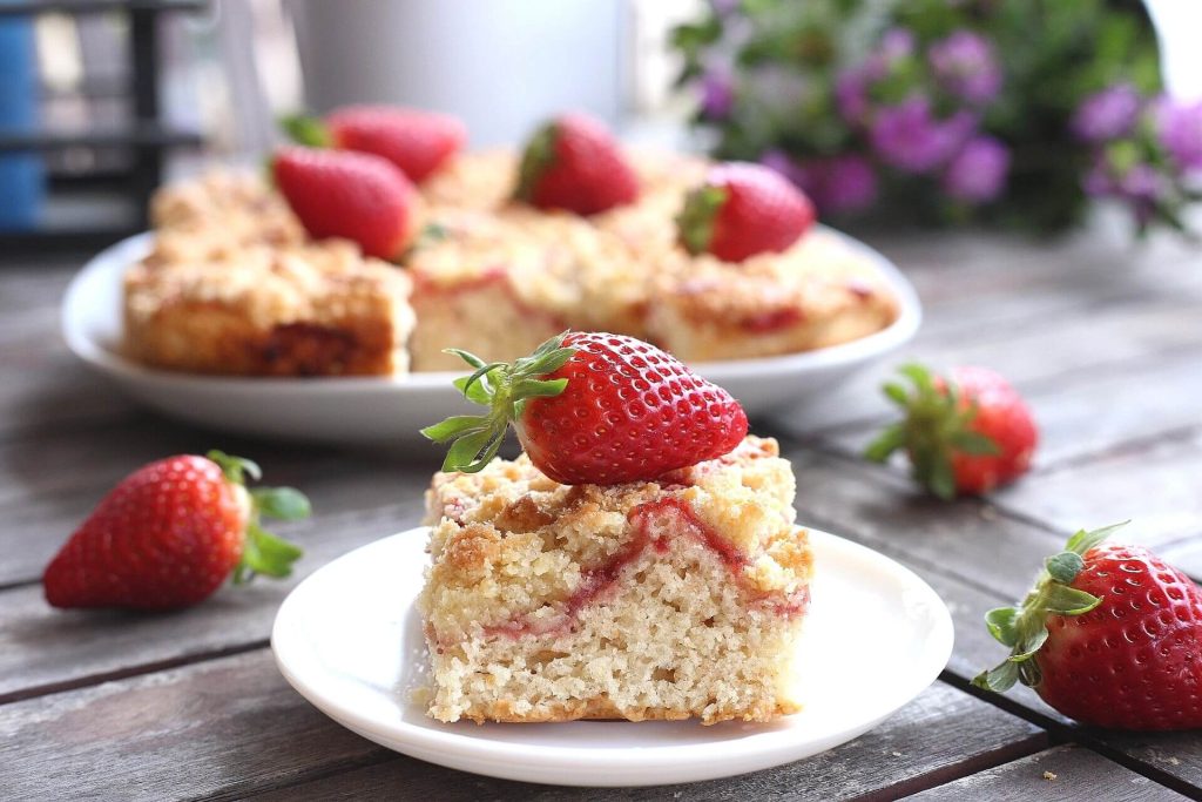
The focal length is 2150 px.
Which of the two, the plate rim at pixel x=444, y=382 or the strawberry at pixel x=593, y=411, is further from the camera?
the plate rim

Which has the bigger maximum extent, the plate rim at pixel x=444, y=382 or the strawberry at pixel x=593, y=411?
the plate rim

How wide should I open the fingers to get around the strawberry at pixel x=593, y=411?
3.0 centimeters

